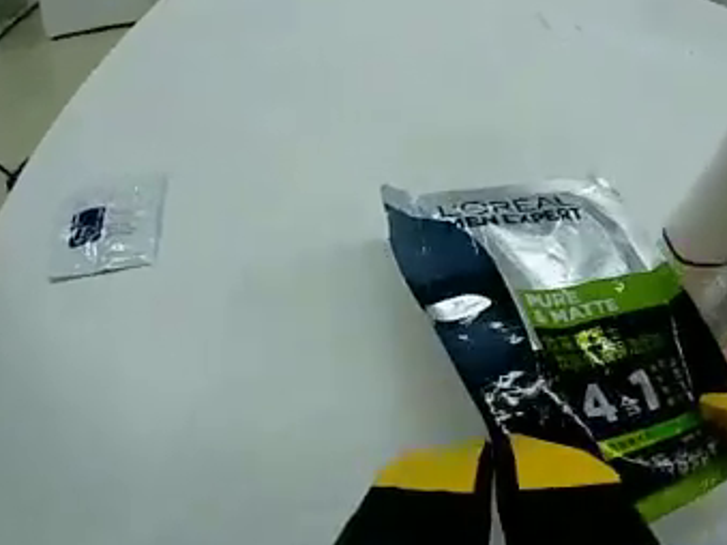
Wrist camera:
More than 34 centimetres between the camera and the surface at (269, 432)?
no
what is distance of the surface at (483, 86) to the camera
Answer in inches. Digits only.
12.1
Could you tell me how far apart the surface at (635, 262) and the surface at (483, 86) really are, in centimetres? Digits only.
20.9
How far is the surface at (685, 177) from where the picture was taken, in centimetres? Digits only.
25.7
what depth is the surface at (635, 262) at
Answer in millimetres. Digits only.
150
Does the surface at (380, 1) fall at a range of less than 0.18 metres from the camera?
no
